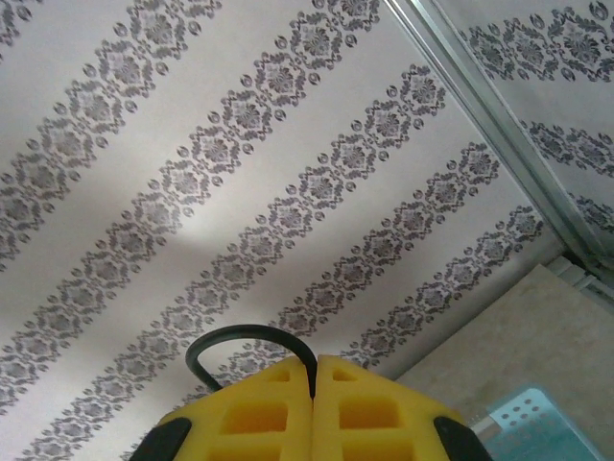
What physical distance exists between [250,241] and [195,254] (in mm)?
82

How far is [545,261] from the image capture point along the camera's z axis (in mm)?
599

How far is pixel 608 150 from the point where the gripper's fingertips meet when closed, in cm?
41.0

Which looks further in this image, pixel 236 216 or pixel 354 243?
pixel 354 243

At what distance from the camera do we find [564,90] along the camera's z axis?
13.49 inches

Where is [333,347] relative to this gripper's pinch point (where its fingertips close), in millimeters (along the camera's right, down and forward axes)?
(43, 152, 536)

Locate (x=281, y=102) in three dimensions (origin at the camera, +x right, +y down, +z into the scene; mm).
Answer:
(-32, -163, 465)

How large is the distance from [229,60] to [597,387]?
22.41 inches

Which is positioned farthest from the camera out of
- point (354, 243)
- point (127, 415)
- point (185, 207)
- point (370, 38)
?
point (127, 415)

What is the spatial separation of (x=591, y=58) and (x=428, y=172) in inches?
9.69

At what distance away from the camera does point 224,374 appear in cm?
63.0

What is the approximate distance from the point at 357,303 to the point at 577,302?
30.2 centimetres

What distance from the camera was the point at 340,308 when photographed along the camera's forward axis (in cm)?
60.0

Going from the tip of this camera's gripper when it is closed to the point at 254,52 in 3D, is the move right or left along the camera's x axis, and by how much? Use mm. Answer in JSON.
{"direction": "left", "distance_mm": 62}

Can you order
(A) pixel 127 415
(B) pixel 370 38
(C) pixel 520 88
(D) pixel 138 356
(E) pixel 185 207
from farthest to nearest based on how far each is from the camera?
1. (A) pixel 127 415
2. (D) pixel 138 356
3. (E) pixel 185 207
4. (B) pixel 370 38
5. (C) pixel 520 88

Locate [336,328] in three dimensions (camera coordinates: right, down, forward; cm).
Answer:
(4.7, 15.4, 61.6)

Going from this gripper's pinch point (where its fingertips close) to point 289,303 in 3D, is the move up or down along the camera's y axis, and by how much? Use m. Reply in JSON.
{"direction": "down", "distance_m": 0.072}

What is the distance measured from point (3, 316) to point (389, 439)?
672 millimetres

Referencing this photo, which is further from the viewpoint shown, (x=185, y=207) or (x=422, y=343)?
(x=422, y=343)

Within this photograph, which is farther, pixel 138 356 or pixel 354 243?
pixel 138 356

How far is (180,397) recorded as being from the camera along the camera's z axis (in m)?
0.639

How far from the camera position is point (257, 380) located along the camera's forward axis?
77 mm

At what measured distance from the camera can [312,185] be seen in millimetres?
514

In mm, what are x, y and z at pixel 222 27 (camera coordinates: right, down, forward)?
(-97, -235, 425)

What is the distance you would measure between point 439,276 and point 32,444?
29.45 inches

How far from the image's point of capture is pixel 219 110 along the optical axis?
46.2 centimetres

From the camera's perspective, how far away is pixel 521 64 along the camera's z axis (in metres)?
0.366
